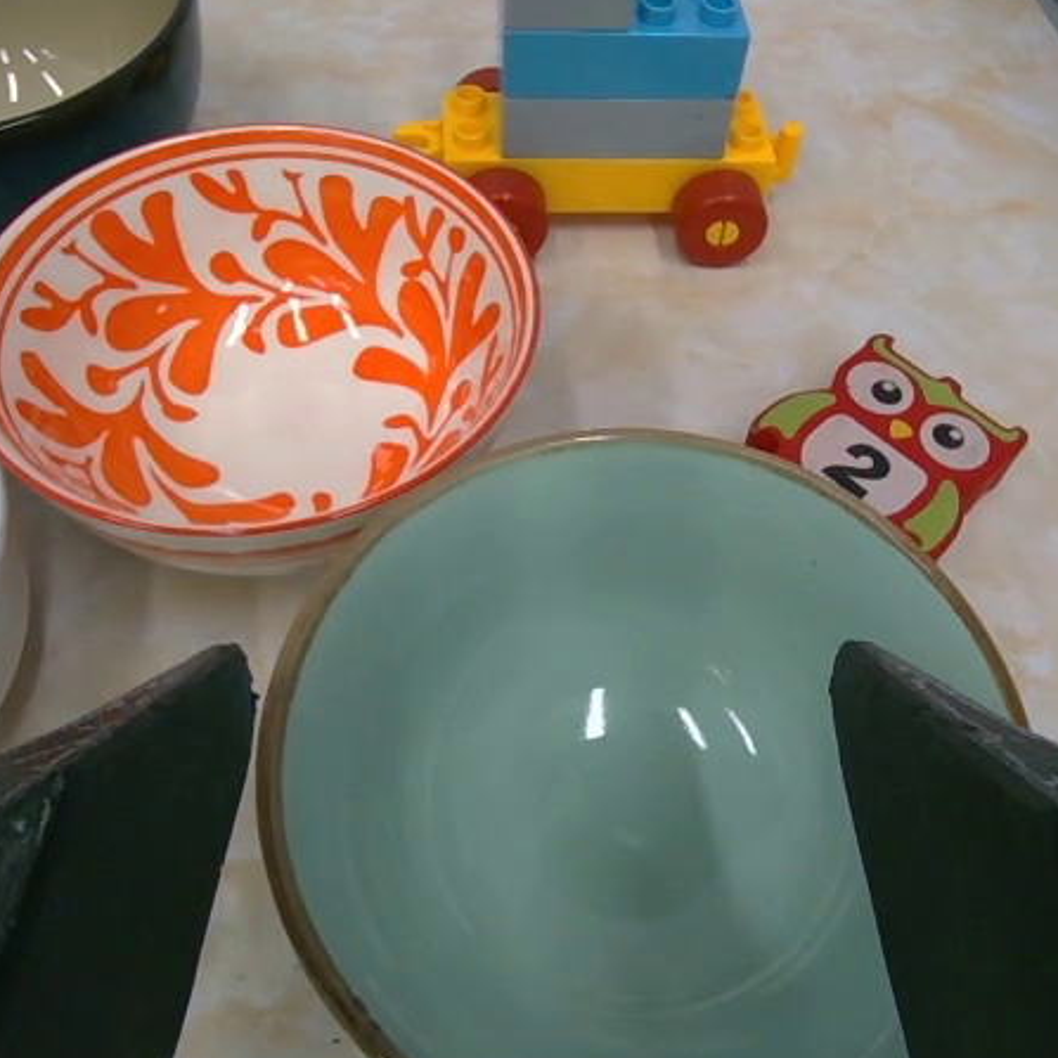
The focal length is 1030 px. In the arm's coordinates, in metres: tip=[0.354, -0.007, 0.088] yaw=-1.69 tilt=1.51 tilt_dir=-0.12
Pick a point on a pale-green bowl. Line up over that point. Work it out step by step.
Pale-green bowl: pixel (633, 756)
Spot straight below the gripper: (532, 809)
Error right in the image: about 0.019 m
Error up in the image: about 0.011 m
Image right, in the arm's axes = (cos(yaw), sin(yaw)) = (cos(-1.69), sin(-1.69)) = (-0.119, -0.993)
Image up, in the arm's axes = (-sin(yaw), cos(yaw)) = (0.993, -0.119)
Move = error right * image right + error up * image up = 0.019 * (-0.119, -0.993) + 0.011 * (0.993, -0.119) = (0.009, -0.020) m
New position = tip + move = (0.354, -0.007) + (0.009, -0.020) = (0.363, -0.027) m
Length of the move = sqrt(0.009^2 + (-0.020)^2) = 0.022 m
Lined up before the move (within 0.02 m)? 0.022 >= 0.02, so no
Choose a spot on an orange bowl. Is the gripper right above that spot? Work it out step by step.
Orange bowl: pixel (249, 342)
Spot straight below the gripper: (532, 809)
Error right in the image: about -0.073 m
Error up in the image: about 0.115 m
Image right, in the arm's axes = (cos(yaw), sin(yaw)) = (cos(-1.69), sin(-1.69)) = (-0.119, -0.993)
Image up, in the arm's axes = (-sin(yaw), cos(yaw)) = (0.993, -0.119)
Move = error right * image right + error up * image up = -0.073 * (-0.119, -0.993) + 0.115 * (0.993, -0.119) = (0.123, 0.059) m
New position = tip + move = (0.354, -0.007) + (0.123, 0.059) = (0.477, 0.052) m
Length of the move = sqrt(0.123^2 + 0.059^2) = 0.136 m
Lined up (within 0.02 m)? 0.136 >= 0.02, so no
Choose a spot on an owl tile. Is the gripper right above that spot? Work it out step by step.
Owl tile: pixel (886, 443)
Spot straight below the gripper: (532, 809)
Error right in the image: about 0.084 m
Error up in the image: about 0.094 m
Image right, in the arm's axes = (cos(yaw), sin(yaw)) = (cos(-1.69), sin(-1.69)) = (-0.119, -0.993)
Image up, in the arm's axes = (-sin(yaw), cos(yaw)) = (0.993, -0.119)
Move = error right * image right + error up * image up = 0.084 * (-0.119, -0.993) + 0.094 * (0.993, -0.119) = (0.083, -0.095) m
New position = tip + move = (0.354, -0.007) + (0.083, -0.095) = (0.437, -0.102) m
Length of the move = sqrt(0.083^2 + (-0.095)^2) = 0.126 m
Lined up (within 0.02 m)? 0.126 >= 0.02, so no
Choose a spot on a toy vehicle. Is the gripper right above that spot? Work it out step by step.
Toy vehicle: pixel (609, 81)
Spot straight below the gripper: (532, 809)
Error right in the image: about 0.014 m
Error up in the image: about 0.183 m
Image right, in the arm's axes = (cos(yaw), sin(yaw)) = (cos(-1.69), sin(-1.69)) = (-0.119, -0.993)
Image up, in the arm's axes = (-sin(yaw), cos(yaw)) = (0.993, -0.119)
Move = error right * image right + error up * image up = 0.014 * (-0.119, -0.993) + 0.183 * (0.993, -0.119) = (0.180, -0.036) m
New position = tip + move = (0.354, -0.007) + (0.180, -0.036) = (0.534, -0.043) m
Length of the move = sqrt(0.180^2 + (-0.036)^2) = 0.184 m
Lined up (within 0.02 m)? 0.184 >= 0.02, so no
